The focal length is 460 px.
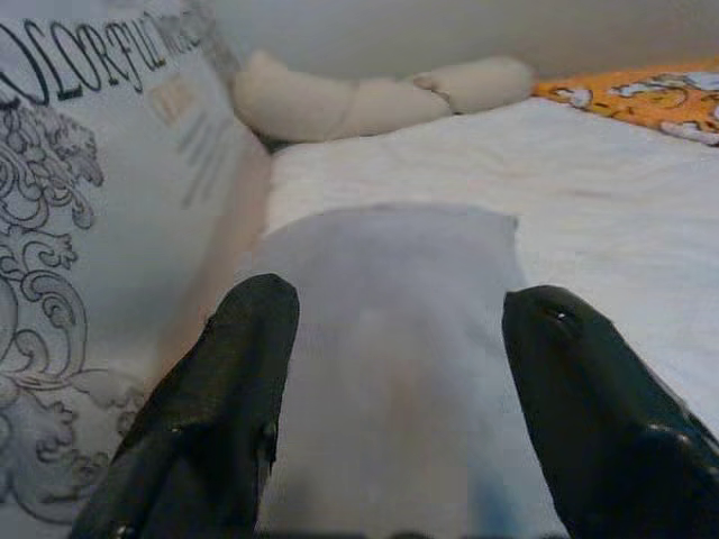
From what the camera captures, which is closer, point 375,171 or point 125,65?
point 125,65

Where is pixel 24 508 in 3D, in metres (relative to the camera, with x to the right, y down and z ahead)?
(-0.142, 0.099, 0.196)

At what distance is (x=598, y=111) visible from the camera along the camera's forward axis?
3.173 ft

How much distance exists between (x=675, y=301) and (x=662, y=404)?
18.08 inches

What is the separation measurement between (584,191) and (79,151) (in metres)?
0.636

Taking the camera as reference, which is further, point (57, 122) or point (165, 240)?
point (165, 240)

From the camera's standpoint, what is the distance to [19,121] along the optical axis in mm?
285

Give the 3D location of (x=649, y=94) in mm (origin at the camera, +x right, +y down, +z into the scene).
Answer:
(620, -381, 992)

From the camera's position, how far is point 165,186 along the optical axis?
460 mm

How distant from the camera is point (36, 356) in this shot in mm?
228

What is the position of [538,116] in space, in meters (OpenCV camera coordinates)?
(0.385, -0.338, 1.005)

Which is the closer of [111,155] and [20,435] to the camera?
[20,435]

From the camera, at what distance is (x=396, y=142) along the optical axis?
994 millimetres

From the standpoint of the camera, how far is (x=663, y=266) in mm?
493

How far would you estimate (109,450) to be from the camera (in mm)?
250

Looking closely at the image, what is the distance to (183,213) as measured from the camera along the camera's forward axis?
47.9cm

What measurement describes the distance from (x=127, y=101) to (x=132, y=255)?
0.617 ft

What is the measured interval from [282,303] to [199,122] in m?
0.637

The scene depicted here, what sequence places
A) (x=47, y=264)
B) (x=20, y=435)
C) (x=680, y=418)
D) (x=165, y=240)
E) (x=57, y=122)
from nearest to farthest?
(x=680, y=418) < (x=20, y=435) < (x=47, y=264) < (x=57, y=122) < (x=165, y=240)

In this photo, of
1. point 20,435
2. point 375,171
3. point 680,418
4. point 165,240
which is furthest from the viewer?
point 375,171

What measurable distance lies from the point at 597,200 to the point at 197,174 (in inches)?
21.23

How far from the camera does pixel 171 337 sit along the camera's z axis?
371mm

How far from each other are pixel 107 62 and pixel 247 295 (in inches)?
18.28
